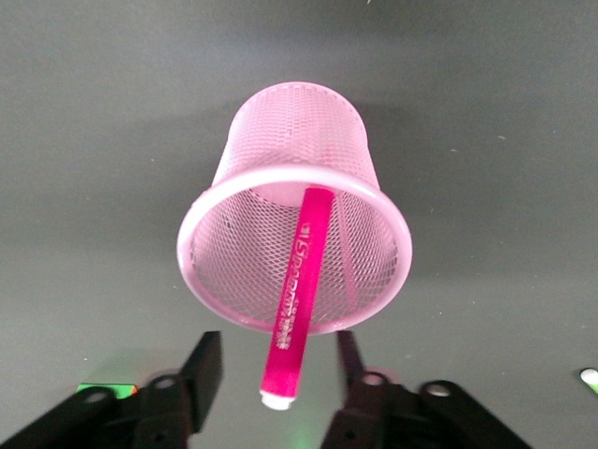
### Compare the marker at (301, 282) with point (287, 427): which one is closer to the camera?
marker at (301, 282)

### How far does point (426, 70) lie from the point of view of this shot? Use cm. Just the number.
18.8

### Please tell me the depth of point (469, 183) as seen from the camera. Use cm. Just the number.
23.1

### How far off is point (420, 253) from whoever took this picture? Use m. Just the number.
0.270

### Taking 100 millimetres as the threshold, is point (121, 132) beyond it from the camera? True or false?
true

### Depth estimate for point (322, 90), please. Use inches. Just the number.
7.6

